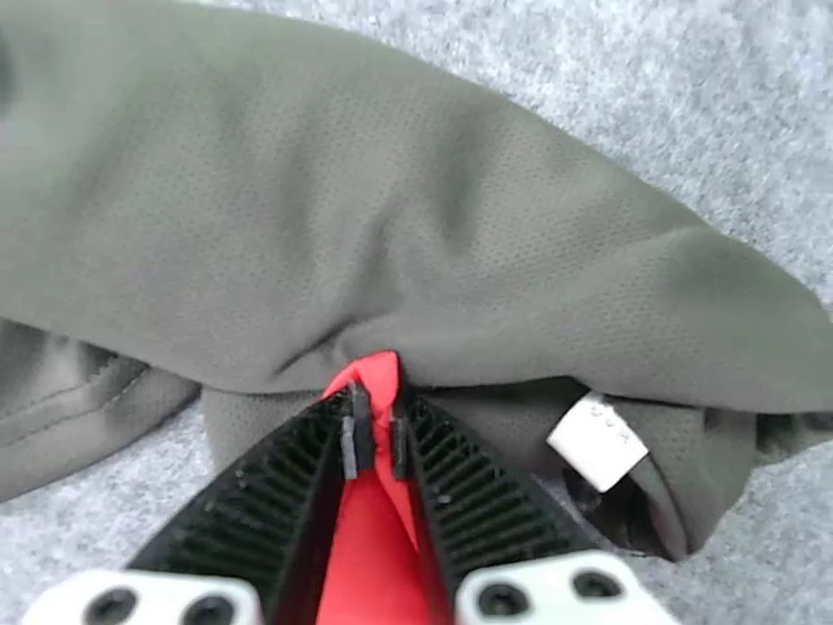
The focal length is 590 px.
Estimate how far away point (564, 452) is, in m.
0.14
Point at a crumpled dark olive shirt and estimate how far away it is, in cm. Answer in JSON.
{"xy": [392, 207], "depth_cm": 13.2}
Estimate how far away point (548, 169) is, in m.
0.13
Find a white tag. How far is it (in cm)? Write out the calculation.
Location: (595, 440)
Opposite edges: (573, 467), (622, 418)
Size in pixels = sqrt((622 - 573)^2 + (467 - 418)^2) = 69 px
Physical size ≈ 1.6 cm
Depth = focal length * physical size / size in pixels = 590 * 1.6 / 69 = 13.7 cm
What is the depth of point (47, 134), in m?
0.13
